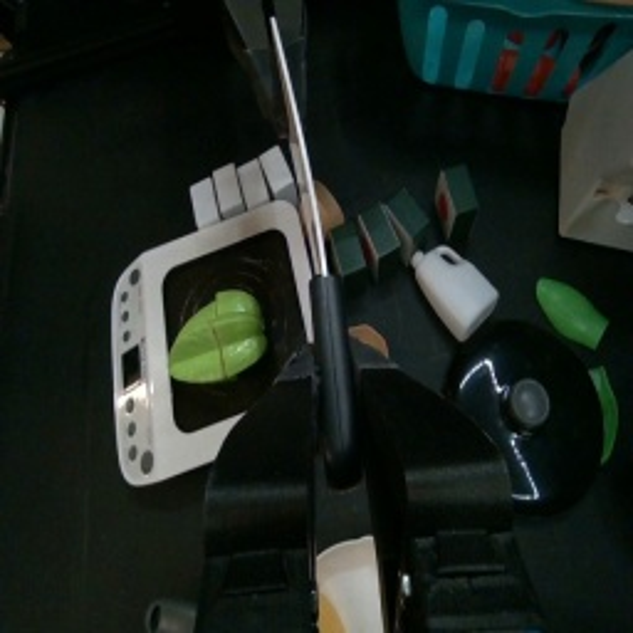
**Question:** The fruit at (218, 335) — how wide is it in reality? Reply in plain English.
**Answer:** The real width of the fruit at (218, 335) is roughly 5.0 cm.

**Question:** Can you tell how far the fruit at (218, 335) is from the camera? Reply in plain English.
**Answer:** The fruit at (218, 335) appears at a camera distance of 27.6 cm.

